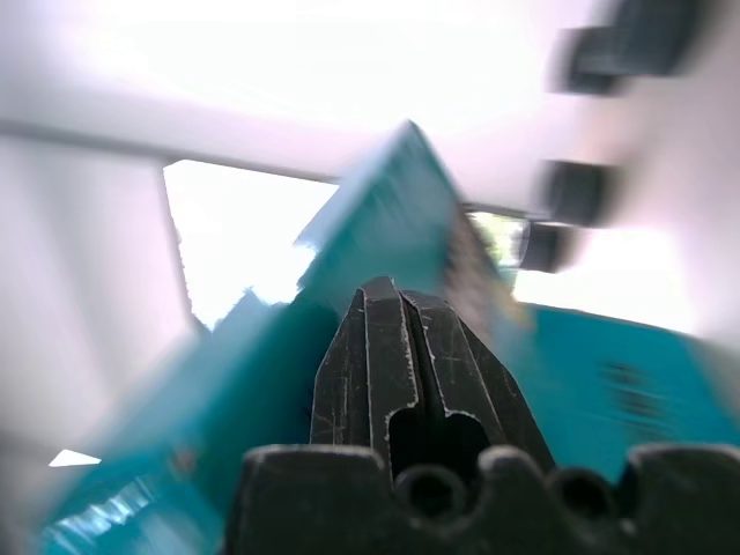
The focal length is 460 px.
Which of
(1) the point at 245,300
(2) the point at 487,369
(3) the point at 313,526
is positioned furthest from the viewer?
(1) the point at 245,300

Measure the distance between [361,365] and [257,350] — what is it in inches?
0.77

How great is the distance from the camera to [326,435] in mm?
61

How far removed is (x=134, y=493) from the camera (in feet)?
0.238

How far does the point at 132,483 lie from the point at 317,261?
51 mm

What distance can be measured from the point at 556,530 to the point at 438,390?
0.022 metres

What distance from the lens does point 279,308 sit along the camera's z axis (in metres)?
0.084

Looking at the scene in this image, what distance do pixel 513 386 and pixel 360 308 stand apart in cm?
2.8

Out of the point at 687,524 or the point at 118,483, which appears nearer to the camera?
the point at 687,524

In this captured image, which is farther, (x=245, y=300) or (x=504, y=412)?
(x=245, y=300)

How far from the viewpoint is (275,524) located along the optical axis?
4.4 centimetres

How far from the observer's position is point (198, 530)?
0.234 ft

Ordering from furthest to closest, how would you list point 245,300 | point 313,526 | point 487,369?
1. point 245,300
2. point 487,369
3. point 313,526

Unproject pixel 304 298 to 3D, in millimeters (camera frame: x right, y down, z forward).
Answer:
(-12, 5, 88)

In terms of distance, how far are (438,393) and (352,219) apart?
61 millimetres

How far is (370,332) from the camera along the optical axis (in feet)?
0.234

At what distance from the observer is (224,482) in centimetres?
7.0

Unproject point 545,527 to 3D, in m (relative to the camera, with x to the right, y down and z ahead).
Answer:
(0.018, 0.026, 0.047)

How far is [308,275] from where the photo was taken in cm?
9.2

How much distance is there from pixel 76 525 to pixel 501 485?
0.073m

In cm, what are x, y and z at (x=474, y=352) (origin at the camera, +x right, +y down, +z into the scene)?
(1.7, 1.2, 7.1)

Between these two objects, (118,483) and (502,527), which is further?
(118,483)

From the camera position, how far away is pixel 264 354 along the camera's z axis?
3.04 inches
